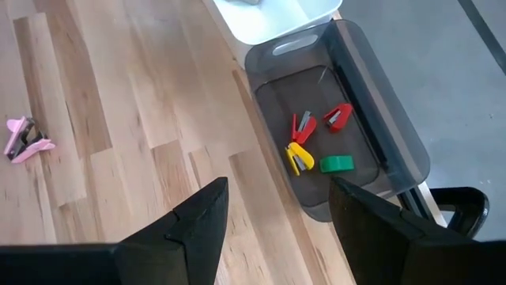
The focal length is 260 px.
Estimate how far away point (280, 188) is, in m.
0.32
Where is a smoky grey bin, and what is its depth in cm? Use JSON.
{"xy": [394, 150], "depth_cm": 30.4}
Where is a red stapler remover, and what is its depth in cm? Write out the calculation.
Pixel: (340, 116)
Edge pixels: (329, 125), (352, 107)
Size in pixels = √((352 − 329)² + (125 − 107)²) = 29 px
Actual size ≈ 3.7 cm
Depth = focal length × actual size / size in pixels = 260 × 3.7 / 29 = 33.2 cm
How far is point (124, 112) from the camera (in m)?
0.34
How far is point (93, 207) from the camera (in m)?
0.31
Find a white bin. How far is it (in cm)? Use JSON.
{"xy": [277, 18], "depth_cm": 37.2}
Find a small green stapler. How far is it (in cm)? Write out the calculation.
Pixel: (336, 163)
Edge pixels: (319, 164), (353, 164)
Size in pixels = 353 − 319 = 34 px
Actual size ≈ 4.0 cm
Depth = focal length × actual size / size in pixels = 260 × 4.0 / 34 = 30.6 cm
